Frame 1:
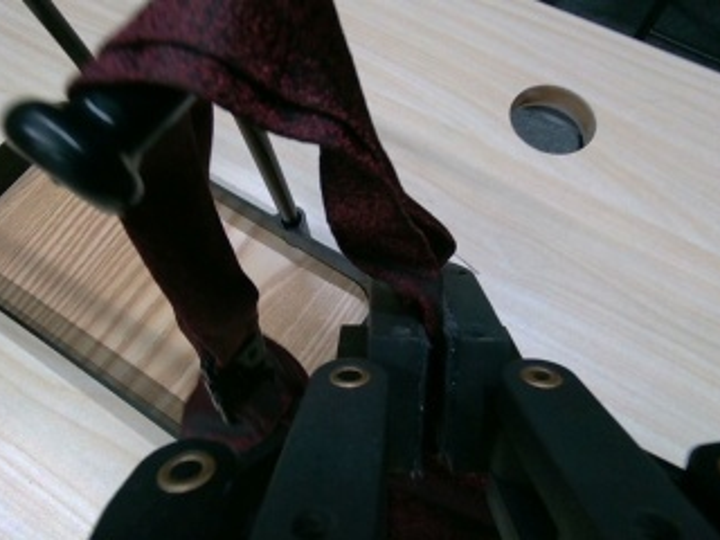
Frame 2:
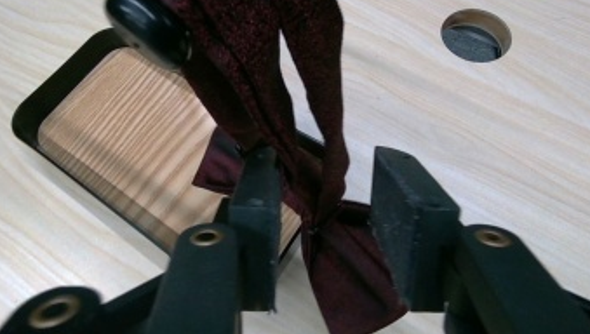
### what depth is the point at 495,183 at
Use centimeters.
roughly 23.4 centimetres

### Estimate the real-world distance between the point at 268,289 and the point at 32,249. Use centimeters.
roughly 23.3 centimetres

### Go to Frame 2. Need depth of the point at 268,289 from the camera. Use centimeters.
roughly 7.7 centimetres

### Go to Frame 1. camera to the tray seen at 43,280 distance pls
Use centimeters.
roughly 23.9 centimetres

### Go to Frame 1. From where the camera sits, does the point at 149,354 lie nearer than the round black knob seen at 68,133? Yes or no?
no

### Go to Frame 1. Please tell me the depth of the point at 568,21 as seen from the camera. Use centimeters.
roughly 30.9 centimetres

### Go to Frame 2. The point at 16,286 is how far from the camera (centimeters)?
roughly 23.4 centimetres

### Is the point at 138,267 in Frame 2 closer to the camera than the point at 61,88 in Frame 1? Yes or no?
yes

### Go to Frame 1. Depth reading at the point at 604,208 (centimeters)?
roughly 25.8 centimetres

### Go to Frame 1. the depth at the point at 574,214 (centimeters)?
roughly 25.6 centimetres

